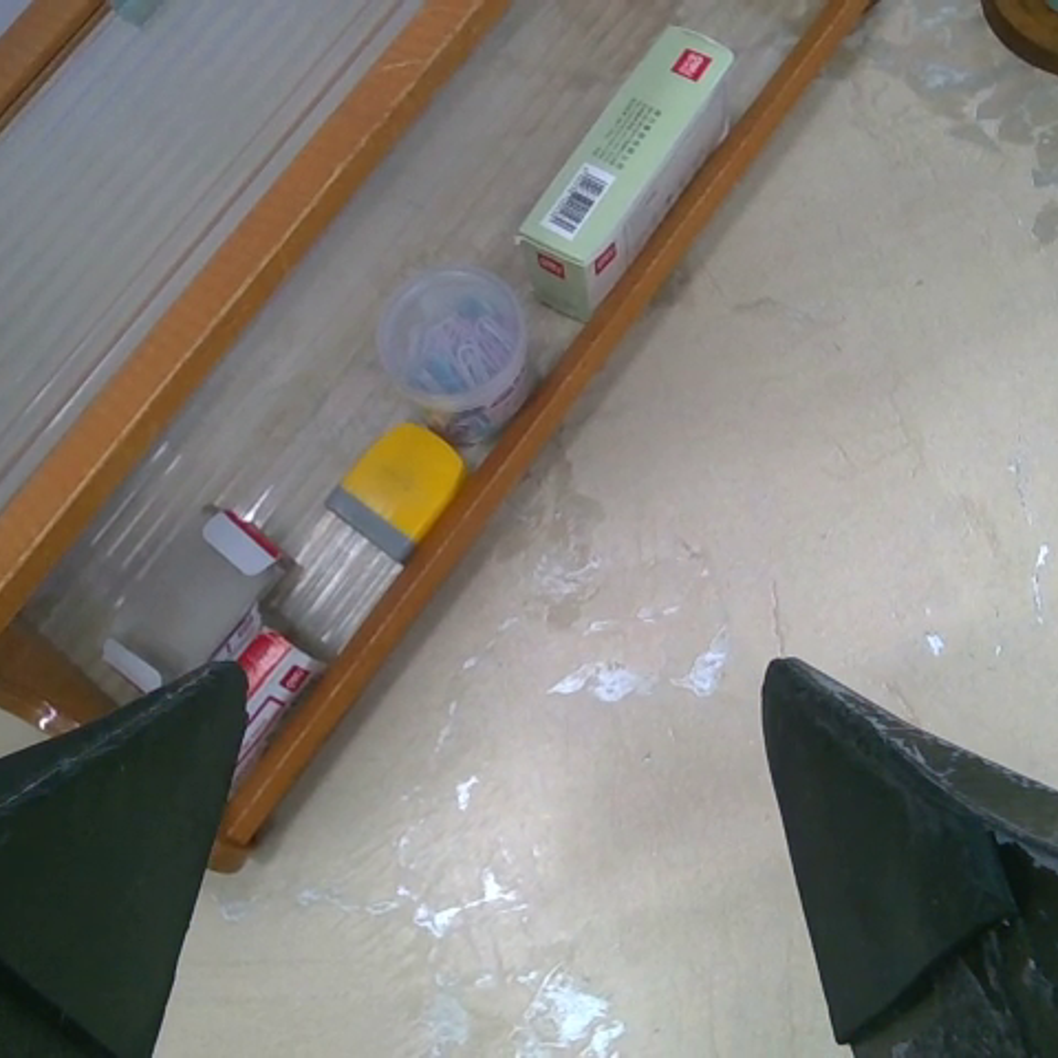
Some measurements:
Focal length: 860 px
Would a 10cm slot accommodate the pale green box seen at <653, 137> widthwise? Yep
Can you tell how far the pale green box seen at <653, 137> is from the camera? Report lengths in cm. About 34.4cm from the camera.
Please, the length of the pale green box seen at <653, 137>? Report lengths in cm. close to 12.5cm
